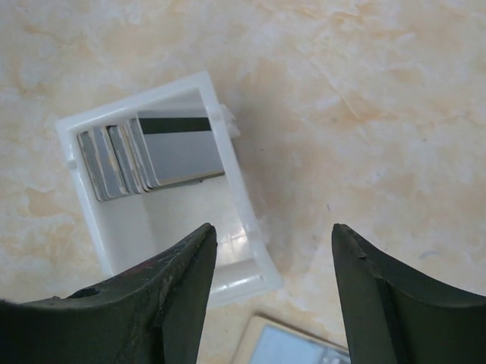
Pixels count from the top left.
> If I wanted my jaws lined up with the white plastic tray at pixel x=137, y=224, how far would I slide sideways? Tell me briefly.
5.1 inches to the left, approximately.
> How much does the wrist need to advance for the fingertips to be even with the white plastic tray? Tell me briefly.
I'd say 3.4 inches.
